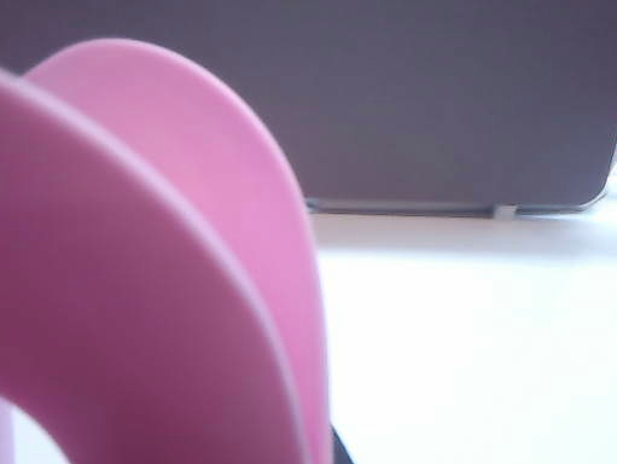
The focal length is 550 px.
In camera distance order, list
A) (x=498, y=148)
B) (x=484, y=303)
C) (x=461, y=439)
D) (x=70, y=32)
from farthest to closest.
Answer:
(x=498, y=148)
(x=70, y=32)
(x=484, y=303)
(x=461, y=439)

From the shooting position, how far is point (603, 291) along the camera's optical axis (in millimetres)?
508

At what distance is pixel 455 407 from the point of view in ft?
1.14

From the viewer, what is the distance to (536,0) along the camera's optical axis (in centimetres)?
55.0

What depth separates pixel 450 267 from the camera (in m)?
0.54

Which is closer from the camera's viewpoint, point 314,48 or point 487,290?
point 487,290

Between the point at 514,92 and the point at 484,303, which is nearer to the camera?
the point at 484,303

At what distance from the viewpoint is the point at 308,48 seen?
1.838 feet

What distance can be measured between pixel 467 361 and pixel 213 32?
0.39m

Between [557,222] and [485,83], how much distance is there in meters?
0.20

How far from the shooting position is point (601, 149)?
2.075 feet

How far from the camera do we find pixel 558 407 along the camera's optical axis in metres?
0.35

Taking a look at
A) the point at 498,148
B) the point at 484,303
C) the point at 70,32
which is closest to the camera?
the point at 484,303

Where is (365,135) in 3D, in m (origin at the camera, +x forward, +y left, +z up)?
(0.608, -0.063, 0.106)

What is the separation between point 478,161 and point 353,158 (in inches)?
5.62

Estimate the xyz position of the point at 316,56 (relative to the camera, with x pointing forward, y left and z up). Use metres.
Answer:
(0.564, -0.009, 0.180)

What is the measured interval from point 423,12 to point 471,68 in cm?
7.9

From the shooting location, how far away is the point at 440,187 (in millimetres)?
645

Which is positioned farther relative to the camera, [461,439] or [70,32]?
[70,32]

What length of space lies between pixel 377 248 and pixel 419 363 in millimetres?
199

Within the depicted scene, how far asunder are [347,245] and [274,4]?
251 mm

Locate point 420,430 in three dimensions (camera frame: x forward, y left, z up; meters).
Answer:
(0.327, -0.066, -0.116)

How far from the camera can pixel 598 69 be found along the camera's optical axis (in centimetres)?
58.7
